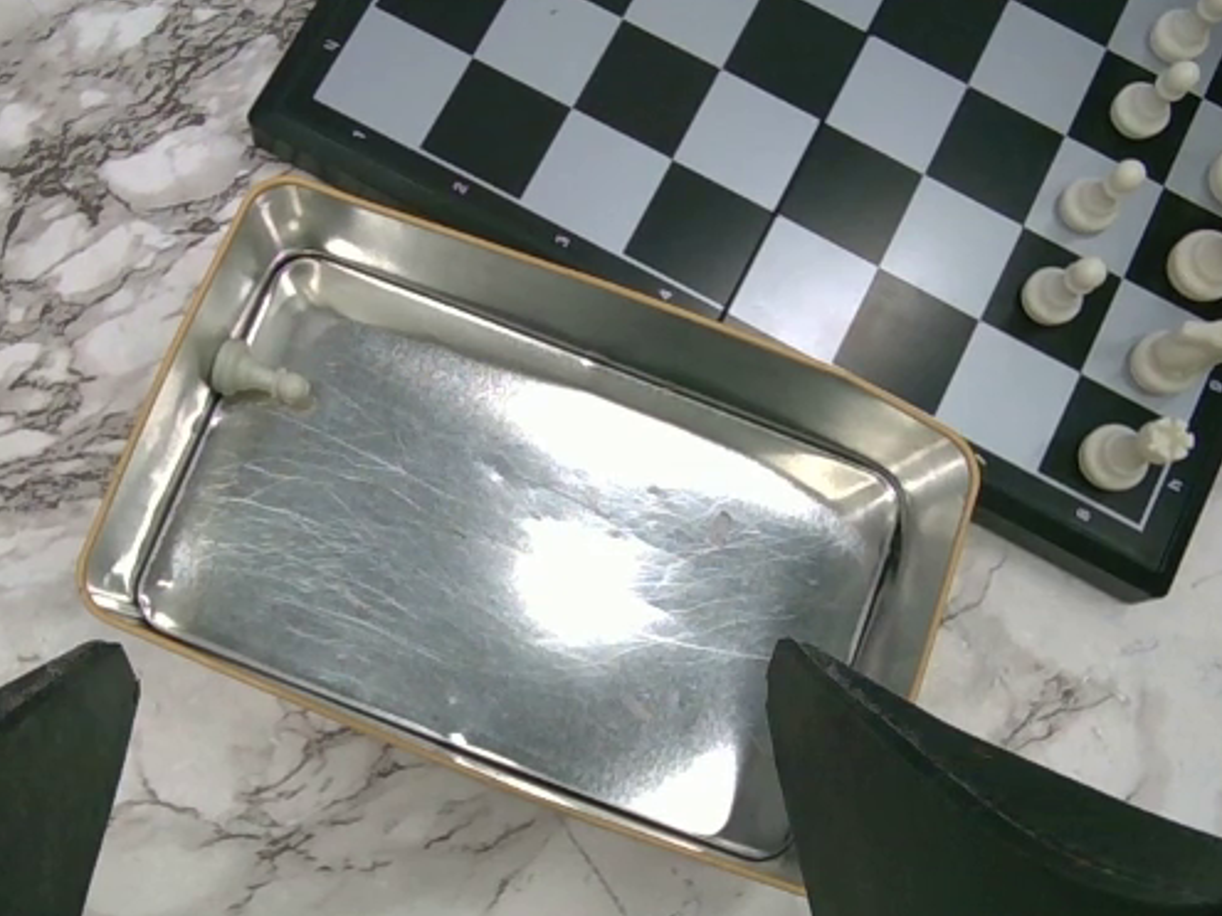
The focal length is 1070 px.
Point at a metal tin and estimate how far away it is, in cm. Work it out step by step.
Location: (499, 551)
Edge pixels: (443, 762), (629, 291)
Span in pixels = sqrt((629 - 443)^2 + (762 - 291)^2) = 506 px
Actual span ≈ 12.9 cm
Depth = focal length * actual span / span in pixels = 1070 * 12.9 / 506 = 27.3 cm
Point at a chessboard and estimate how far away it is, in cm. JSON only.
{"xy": [761, 114], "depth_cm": 30.0}
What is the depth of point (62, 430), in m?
0.29
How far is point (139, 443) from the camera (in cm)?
24.7
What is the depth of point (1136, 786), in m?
0.29
